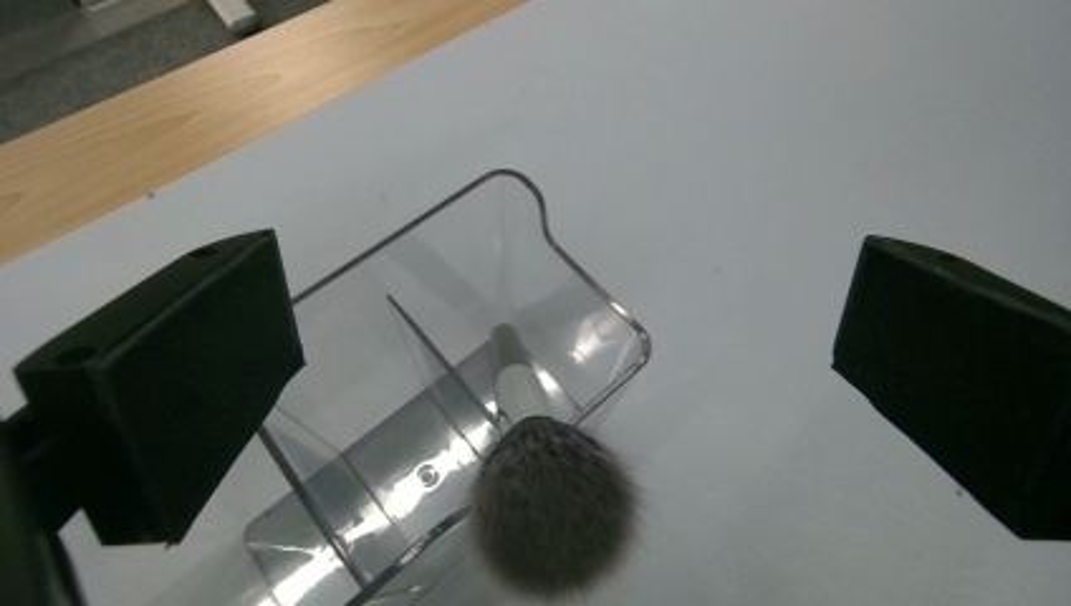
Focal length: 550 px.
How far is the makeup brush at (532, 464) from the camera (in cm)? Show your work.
Actual span ≈ 2.0 cm
Opposite edges: (471, 513), (578, 429)
Span in pixels = √((578 - 471)² + (513 - 429)²) = 136 px
Distance from the camera = focal length · actual span / span in pixels = 550 · 2.0 / 136 = 8.1 cm
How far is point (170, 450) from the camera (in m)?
0.063
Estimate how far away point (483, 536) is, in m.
0.080
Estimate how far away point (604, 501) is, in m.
0.080
